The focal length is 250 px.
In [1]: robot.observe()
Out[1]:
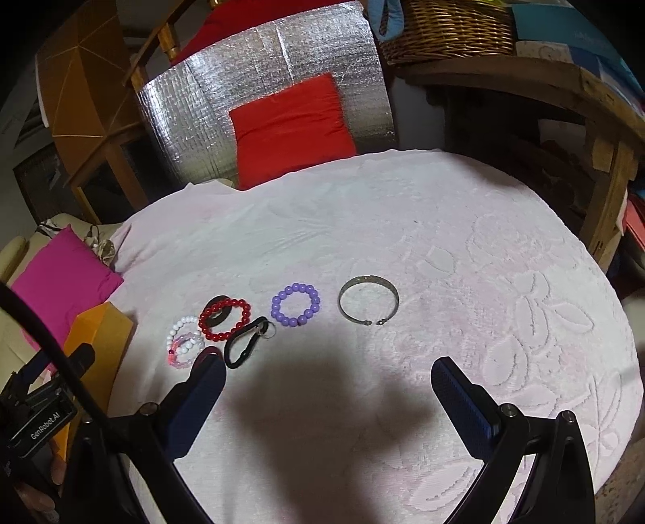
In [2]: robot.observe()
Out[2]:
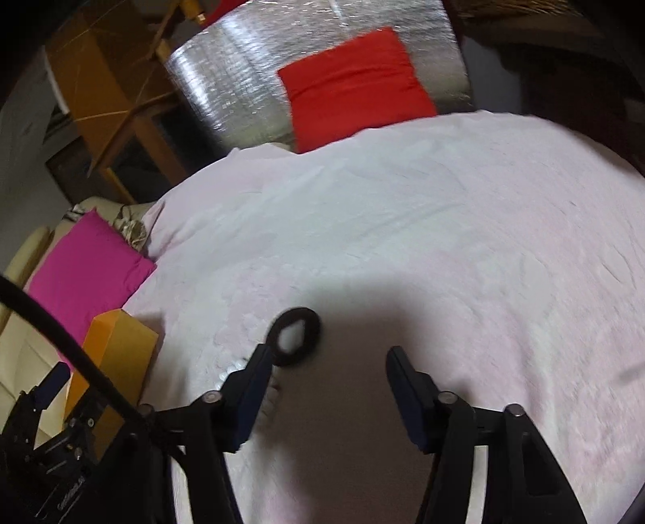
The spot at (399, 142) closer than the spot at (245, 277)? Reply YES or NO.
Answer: NO.
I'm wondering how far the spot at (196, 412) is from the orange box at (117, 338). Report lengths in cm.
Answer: Around 23.7 centimetres.
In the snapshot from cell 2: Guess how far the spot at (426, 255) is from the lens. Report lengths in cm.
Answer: Around 17.8 centimetres.
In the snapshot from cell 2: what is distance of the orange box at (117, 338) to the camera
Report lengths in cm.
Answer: Around 20.1 centimetres.
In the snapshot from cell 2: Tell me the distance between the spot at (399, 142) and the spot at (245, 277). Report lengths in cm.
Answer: Around 32.2 centimetres.
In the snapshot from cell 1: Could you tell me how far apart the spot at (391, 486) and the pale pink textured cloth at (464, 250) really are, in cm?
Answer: Around 26.3 centimetres.
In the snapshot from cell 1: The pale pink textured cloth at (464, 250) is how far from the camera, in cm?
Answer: Around 26.9 centimetres.
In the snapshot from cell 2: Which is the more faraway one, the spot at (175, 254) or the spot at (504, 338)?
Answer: The spot at (175, 254).
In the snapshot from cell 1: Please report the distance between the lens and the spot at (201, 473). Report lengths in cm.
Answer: Around 15.6 centimetres.
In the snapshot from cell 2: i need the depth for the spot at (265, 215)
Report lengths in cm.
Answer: Around 34.7 centimetres.
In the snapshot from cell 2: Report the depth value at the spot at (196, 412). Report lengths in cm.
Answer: Around 6.5 centimetres.
